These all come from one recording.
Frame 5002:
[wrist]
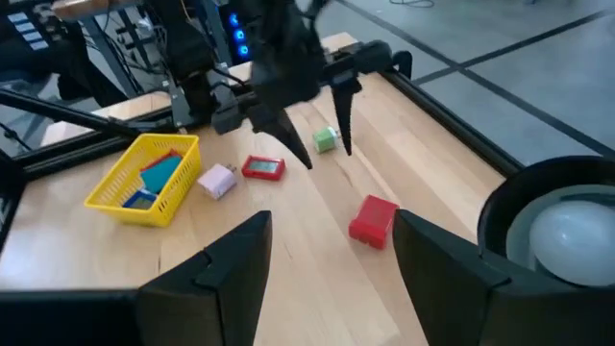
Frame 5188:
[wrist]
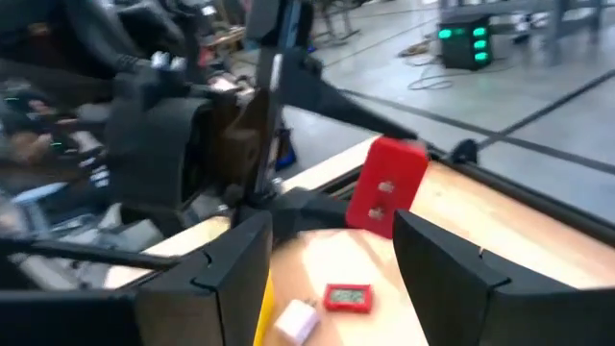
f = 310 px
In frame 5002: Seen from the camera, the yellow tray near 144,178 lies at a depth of 47.2 centimetres.
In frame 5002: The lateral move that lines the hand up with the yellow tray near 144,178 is 25.6 centimetres left.
